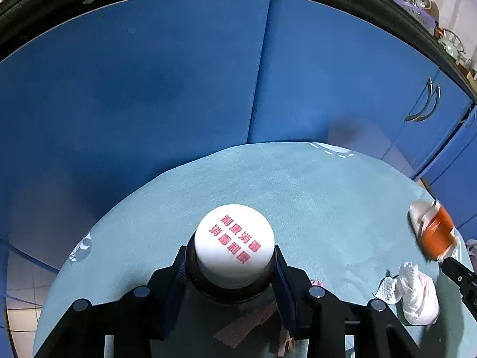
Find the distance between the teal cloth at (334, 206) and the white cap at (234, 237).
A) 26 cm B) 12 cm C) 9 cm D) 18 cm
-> B
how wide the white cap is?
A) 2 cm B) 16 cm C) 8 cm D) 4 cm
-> D
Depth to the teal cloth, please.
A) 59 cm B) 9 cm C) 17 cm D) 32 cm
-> C
